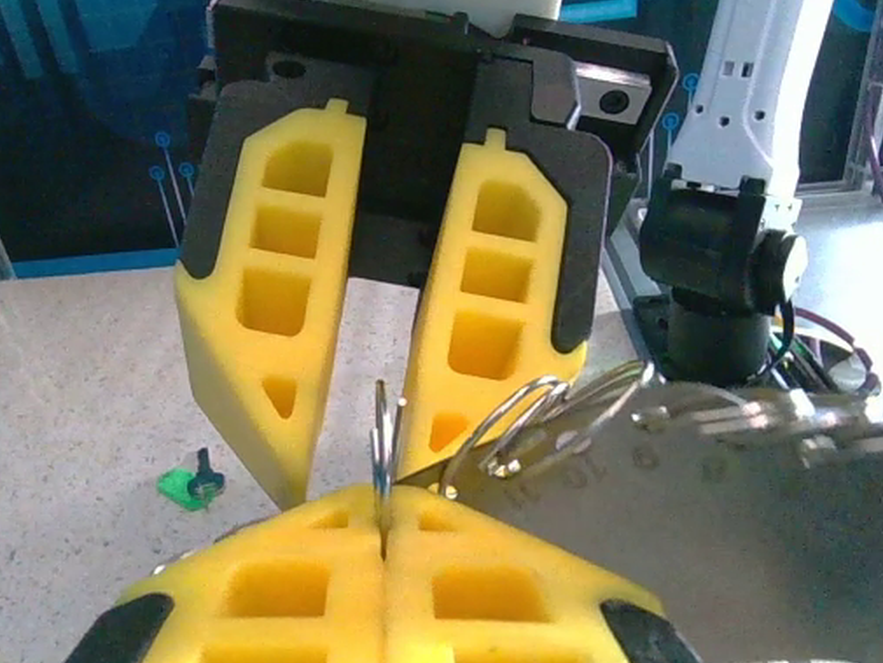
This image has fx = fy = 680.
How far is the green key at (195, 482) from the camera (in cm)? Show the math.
Physical size ≈ 3.3 cm
Endpoints: (171, 500), (214, 470)
Size in the image = sqrt((214 - 171)^2 + (500 - 470)^2) = 52 px
Depth = focal length * physical size / size in the image = 680 * 3.3 / 52 = 43.2 cm
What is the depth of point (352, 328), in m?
0.61
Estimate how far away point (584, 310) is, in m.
0.11
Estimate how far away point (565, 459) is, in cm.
10.0
